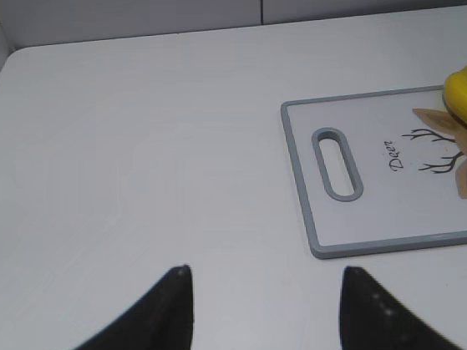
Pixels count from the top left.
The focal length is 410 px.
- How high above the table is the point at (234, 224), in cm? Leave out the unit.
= 0.0
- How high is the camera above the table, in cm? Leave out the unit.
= 34.0
